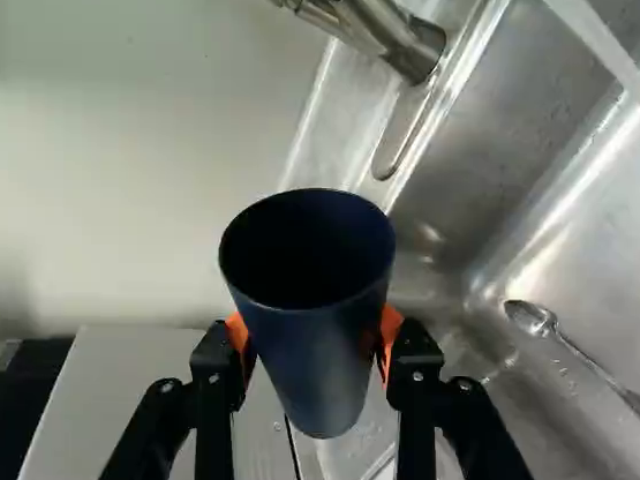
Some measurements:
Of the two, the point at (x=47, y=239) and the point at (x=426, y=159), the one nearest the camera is the point at (x=426, y=159).
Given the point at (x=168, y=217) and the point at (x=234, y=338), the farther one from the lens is the point at (x=168, y=217).
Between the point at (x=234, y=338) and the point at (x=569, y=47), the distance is 407 mm.
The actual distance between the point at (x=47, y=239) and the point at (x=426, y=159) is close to 524 mm.
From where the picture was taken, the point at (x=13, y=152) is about 323 mm away.
